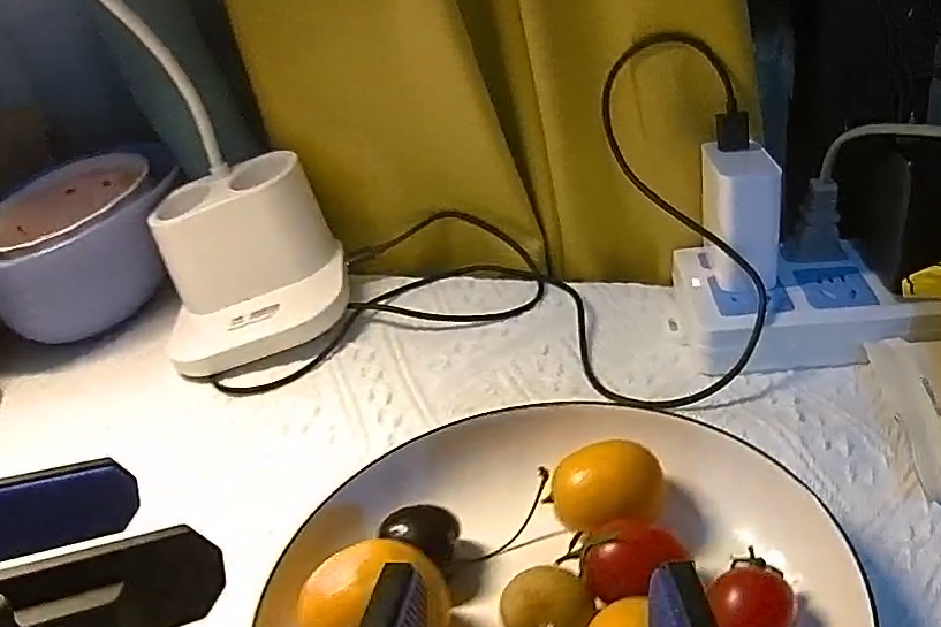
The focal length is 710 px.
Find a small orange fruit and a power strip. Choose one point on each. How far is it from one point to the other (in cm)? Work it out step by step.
Small orange fruit: at (607, 486), depth ~ 21.7 cm
Power strip: at (778, 311), depth ~ 29.0 cm
Difference across the image ~ 10.3 cm
Depth difference = 29.0 - 21.7 = 7.3 cm
Distance = sqrt(difference across the image**2 + depth difference**2) = sqrt(10.3**2 + 7.3**2) = 12.6 cm
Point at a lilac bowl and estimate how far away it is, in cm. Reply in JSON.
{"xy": [58, 265], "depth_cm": 30.6}
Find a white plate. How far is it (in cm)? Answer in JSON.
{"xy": [835, 564], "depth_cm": 19.0}
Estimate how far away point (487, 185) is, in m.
0.354
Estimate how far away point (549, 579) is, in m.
0.192
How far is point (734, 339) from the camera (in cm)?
28.9
